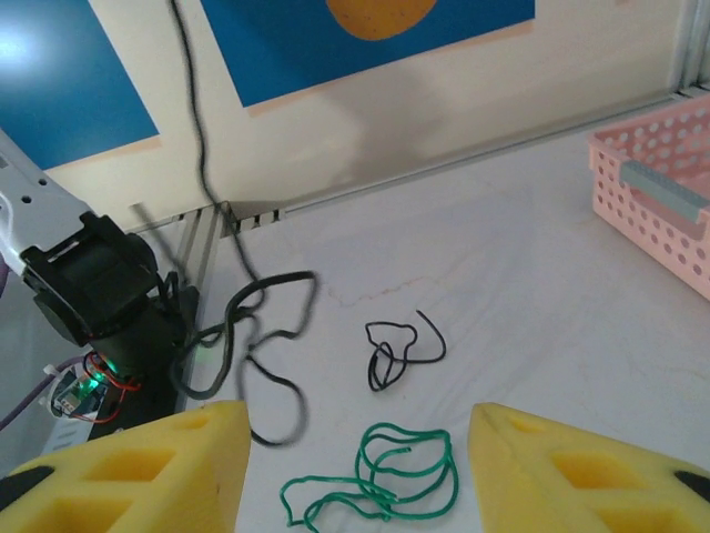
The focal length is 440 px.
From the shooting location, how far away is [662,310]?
32.7cm

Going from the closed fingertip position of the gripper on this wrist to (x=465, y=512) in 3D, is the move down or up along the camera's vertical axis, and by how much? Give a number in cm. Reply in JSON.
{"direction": "down", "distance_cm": 11.1}

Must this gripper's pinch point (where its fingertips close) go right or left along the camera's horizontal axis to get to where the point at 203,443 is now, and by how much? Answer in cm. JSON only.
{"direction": "left", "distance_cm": 2.6}

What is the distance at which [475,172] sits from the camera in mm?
556

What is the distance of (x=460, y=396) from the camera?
0.315 m

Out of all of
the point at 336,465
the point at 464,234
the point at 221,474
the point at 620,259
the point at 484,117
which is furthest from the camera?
the point at 484,117

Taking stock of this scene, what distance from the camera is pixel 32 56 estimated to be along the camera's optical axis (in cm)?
53.3

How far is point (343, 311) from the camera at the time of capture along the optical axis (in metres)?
0.418

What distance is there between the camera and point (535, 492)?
62 mm

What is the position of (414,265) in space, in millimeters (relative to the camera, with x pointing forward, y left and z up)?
(444, -62, 1)

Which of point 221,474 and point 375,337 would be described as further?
point 375,337

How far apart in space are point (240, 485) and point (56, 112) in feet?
2.160

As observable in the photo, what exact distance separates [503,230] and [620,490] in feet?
1.366

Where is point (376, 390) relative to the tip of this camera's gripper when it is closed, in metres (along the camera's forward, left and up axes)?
(0.239, -0.017, -0.061)

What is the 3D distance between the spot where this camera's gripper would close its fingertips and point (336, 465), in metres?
0.228

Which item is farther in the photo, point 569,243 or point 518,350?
point 569,243

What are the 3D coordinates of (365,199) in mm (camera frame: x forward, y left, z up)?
(577, -17, 89)

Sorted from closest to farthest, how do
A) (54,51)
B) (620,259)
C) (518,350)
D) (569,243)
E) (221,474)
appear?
(221,474)
(518,350)
(620,259)
(569,243)
(54,51)

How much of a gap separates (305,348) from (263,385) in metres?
0.049

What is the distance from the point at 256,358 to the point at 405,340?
5.37 inches

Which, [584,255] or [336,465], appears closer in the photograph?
[336,465]

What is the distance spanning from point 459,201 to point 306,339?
0.249 m

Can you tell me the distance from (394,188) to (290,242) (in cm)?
15.6

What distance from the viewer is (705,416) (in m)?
0.262

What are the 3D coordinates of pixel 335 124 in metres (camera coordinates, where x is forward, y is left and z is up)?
(0.631, 0.025, 0.205)

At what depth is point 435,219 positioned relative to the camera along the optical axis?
499mm

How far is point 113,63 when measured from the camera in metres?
0.549
